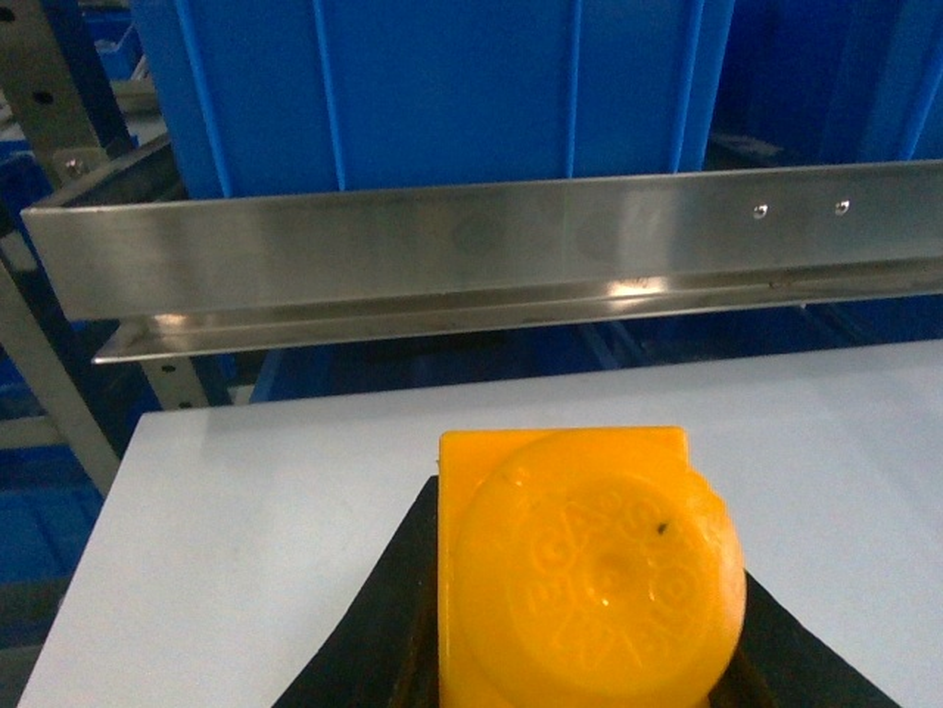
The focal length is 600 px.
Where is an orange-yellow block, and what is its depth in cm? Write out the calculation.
Position in the image: (582, 574)
Edge pixels: (441, 567), (743, 567)
Apparent size = 743 − 441 = 302 px
Actual size ≈ 3.4 cm
Distance = focal length × actual size ÷ apparent size = 600 × 3.4 ÷ 302 = 6.8 cm
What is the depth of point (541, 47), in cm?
31.5
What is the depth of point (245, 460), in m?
0.420
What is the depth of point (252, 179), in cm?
33.4
